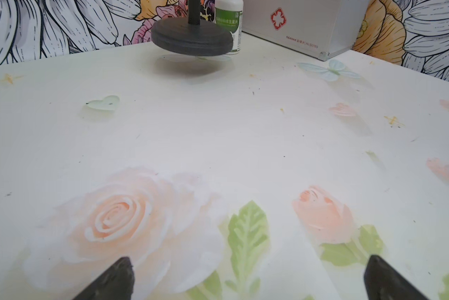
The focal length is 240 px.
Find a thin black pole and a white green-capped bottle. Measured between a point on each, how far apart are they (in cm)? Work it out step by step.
Thin black pole: at (197, 8), depth ~ 33.0 cm
White green-capped bottle: at (228, 1), depth ~ 40.5 cm
Gap across the image ~ 6.1 cm
Depth gap = 40.5 - 33.0 = 7.5 cm
Total distance = sqrt(gap across the image**2 + depth gap**2) = sqrt(6.1**2 + 7.5**2) = 9.7 cm
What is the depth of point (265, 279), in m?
0.147
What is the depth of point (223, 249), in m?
0.159
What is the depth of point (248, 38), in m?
0.553
